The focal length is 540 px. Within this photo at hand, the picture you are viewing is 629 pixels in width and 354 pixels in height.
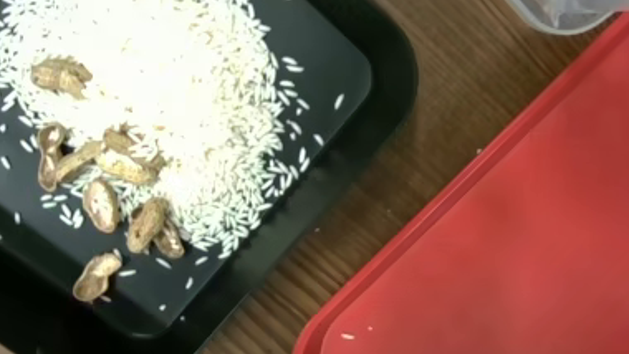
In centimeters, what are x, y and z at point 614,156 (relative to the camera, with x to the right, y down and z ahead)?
(13.3, -0.9, 23.8)

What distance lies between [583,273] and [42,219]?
0.246m

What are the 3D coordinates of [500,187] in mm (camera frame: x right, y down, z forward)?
(83, 5, 238)

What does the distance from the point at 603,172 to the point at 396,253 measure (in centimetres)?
10.0

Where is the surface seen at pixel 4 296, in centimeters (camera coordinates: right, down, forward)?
(-13.0, 5.0, 22.1)

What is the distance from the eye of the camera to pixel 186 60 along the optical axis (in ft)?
0.701

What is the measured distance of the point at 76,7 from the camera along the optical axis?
21.4 centimetres

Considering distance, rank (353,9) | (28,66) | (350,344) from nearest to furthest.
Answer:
1. (353,9)
2. (28,66)
3. (350,344)

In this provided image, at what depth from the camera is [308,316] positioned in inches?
9.78

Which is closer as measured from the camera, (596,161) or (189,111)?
(189,111)

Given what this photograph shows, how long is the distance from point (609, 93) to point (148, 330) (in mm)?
231

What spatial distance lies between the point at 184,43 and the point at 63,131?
0.063 m

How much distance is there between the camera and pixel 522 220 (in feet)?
0.793

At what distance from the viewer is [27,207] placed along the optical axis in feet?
0.759

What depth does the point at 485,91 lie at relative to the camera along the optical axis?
0.232 metres

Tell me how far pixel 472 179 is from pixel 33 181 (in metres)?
0.188

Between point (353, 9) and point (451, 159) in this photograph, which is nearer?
point (353, 9)

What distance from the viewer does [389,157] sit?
0.236 meters

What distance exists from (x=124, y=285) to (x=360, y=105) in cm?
13.2

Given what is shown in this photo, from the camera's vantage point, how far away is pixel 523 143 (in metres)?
0.235

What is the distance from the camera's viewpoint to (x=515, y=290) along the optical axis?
24.8 cm

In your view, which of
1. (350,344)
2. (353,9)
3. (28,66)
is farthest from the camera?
(350,344)
